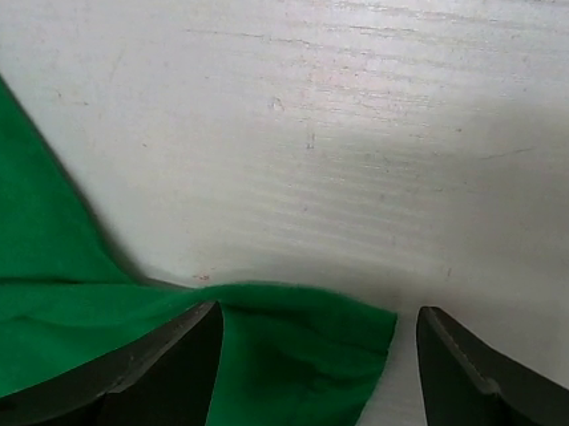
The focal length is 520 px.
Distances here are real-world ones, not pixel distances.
Say how far the spot at pixel (145, 251) is from the spot at pixel (15, 266). Round it.
=> 0.05 m.
What's nearer the camera in this picture, the spot at pixel (532, 182) or the spot at pixel (95, 118)?
A) the spot at pixel (95, 118) B) the spot at pixel (532, 182)
=> B) the spot at pixel (532, 182)
Estimate the distance from the camera to the spot at pixel (141, 98).
A) 0.04 m B) 0.08 m C) 0.16 m
=> C) 0.16 m
Nearer to camera: the spot at pixel (235, 113), or the spot at pixel (15, 266)?
A) the spot at pixel (235, 113) B) the spot at pixel (15, 266)
=> A) the spot at pixel (235, 113)
The spot at pixel (227, 197) closer than 0.3 m to the lens?
A) No B) Yes
=> B) Yes
